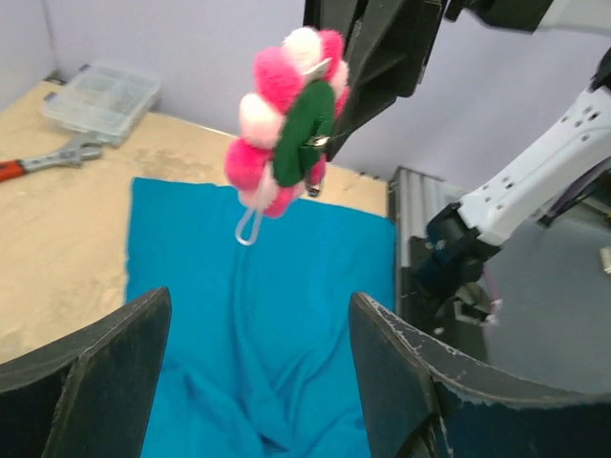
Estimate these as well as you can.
**Of the two, the spot at (453, 366) and the spot at (468, 33), which is closest to the camera?
A. the spot at (453, 366)
B. the spot at (468, 33)**
A. the spot at (453, 366)

**whats closer to the camera the spot at (308, 203) or the spot at (547, 380)
A. the spot at (547, 380)
B. the spot at (308, 203)**
A. the spot at (547, 380)

**Please tell me the depth of the spot at (214, 426) as seen from the camera.
A. 69.3 cm
B. 43.4 cm**
B. 43.4 cm

**Please compute the straight-line distance between the spot at (453, 366) and the spot at (214, 426).
A. 71.1 cm
B. 41.6 cm
C. 121.4 cm**
B. 41.6 cm

